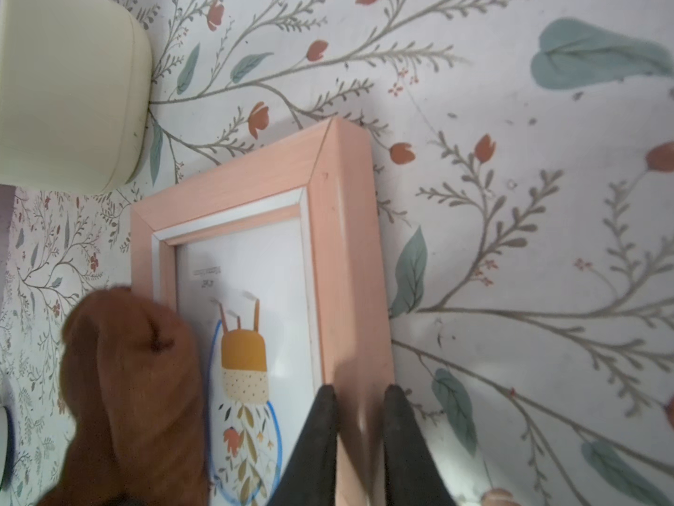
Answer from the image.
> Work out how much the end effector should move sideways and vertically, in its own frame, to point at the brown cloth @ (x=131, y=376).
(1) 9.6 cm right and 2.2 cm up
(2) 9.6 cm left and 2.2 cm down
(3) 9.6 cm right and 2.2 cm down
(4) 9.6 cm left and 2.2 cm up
2
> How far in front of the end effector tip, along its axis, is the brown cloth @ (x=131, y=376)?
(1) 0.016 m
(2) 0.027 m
2
